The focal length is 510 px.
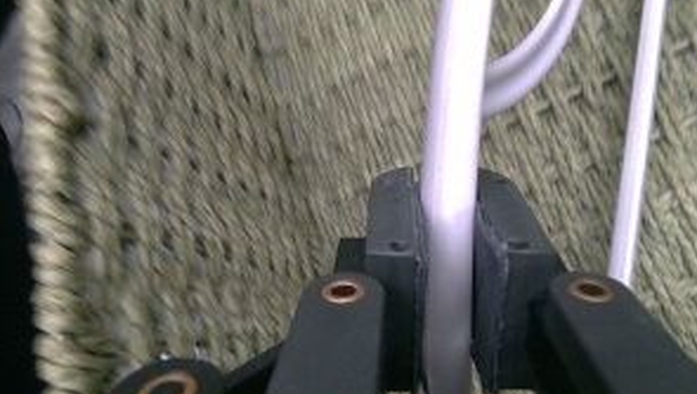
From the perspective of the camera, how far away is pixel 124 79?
0.13 metres

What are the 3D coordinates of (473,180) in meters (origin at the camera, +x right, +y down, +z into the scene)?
(0.023, -0.003, 0.091)

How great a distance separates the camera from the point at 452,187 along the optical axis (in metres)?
0.09

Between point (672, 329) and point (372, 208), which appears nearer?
point (372, 208)

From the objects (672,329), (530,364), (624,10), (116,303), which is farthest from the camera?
(624,10)

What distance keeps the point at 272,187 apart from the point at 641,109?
13.1cm

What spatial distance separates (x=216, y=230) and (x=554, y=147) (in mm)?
117

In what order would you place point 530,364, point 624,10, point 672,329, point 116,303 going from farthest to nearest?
point 624,10 > point 672,329 > point 116,303 > point 530,364

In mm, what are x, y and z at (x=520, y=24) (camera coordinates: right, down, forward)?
(66, -66, 190)

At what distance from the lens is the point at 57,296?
94mm

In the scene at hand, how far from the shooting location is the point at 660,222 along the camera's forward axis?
0.16m

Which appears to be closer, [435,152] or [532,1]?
[435,152]

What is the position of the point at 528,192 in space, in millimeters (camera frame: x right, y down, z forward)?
(64, -2, 178)

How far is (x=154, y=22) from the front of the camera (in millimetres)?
157

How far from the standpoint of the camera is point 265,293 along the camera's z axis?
0.16m

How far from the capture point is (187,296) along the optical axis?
124 mm

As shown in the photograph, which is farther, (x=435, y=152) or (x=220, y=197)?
(x=220, y=197)

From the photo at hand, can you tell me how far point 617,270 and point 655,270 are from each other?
0.01 meters

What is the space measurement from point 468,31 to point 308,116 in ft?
0.44

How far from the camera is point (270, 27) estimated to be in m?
0.23

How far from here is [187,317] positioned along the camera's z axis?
0.12m

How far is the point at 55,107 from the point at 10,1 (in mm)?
1256

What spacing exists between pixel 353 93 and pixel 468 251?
0.446 ft
